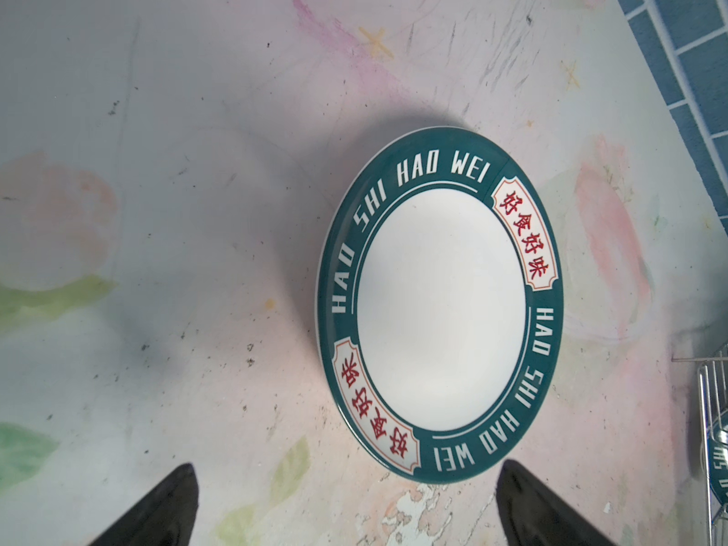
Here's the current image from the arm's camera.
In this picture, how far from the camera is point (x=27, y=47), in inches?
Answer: around 4.2 in
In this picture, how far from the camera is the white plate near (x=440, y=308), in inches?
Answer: around 7.6 in
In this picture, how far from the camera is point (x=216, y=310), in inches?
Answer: around 5.2 in
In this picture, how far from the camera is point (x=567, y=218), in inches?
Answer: around 10.8 in
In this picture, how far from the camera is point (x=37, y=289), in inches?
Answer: around 4.0 in
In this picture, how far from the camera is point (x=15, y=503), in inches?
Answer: around 3.7 in
